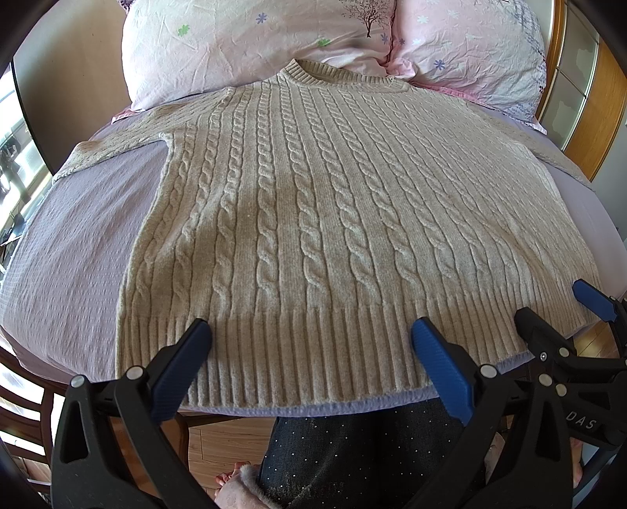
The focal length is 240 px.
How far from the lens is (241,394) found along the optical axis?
0.096 metres

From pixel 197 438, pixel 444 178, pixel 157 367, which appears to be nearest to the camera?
pixel 157 367

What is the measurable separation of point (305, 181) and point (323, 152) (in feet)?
0.145

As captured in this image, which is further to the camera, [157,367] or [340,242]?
[340,242]

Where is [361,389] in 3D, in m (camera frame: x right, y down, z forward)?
(0.022, 0.060, 0.098)

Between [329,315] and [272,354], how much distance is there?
1.33 inches

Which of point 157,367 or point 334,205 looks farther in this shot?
point 334,205

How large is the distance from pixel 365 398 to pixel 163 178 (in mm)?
222

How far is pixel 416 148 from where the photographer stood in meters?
0.208

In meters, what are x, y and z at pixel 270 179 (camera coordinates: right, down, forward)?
(-0.031, -0.060, 0.172)

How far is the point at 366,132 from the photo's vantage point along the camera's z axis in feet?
0.726

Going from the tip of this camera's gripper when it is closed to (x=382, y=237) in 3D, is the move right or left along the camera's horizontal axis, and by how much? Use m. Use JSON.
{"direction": "right", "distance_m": 0.043}

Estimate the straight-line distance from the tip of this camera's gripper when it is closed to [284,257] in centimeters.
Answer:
3.9

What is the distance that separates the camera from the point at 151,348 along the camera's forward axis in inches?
4.00

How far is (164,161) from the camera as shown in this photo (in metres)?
0.211

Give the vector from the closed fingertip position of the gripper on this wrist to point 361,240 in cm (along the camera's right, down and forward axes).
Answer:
(3.0, -4.6, 1.2)

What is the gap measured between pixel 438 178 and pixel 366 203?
0.271 feet

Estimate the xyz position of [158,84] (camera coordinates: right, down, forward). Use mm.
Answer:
(-283, -322, 289)

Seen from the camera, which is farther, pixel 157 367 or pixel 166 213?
pixel 166 213

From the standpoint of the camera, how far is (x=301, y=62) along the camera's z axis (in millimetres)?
314

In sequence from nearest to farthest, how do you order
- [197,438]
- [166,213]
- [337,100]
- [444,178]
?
[166,213] < [444,178] < [337,100] < [197,438]

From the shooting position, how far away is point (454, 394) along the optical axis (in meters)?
0.064

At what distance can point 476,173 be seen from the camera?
0.192 meters

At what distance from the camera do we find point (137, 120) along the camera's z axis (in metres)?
0.292

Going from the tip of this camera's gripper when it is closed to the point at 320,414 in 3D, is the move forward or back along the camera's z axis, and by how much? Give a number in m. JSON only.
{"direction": "back", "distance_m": 0.036}

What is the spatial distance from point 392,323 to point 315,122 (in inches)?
8.51

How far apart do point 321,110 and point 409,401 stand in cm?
29.5
